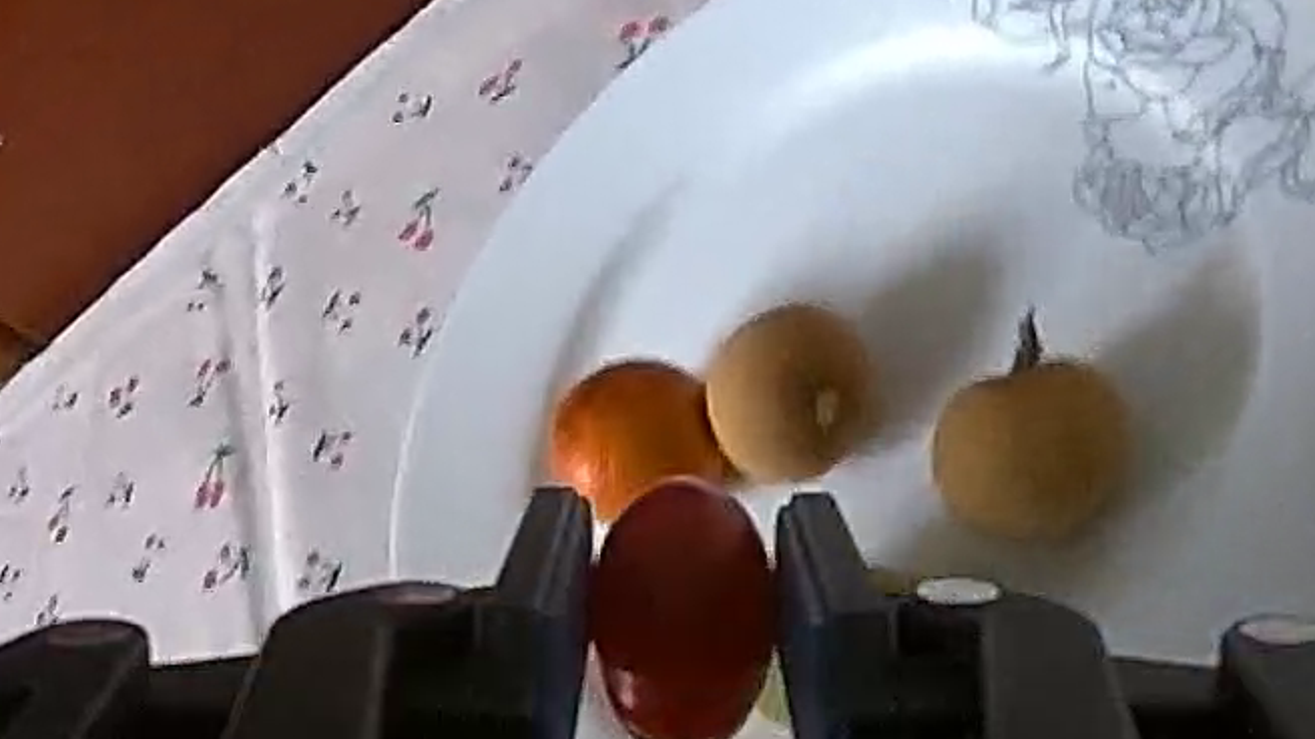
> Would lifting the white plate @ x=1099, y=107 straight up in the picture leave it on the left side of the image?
no
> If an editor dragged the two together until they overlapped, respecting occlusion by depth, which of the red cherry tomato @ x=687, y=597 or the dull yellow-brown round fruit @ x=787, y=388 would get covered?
the dull yellow-brown round fruit
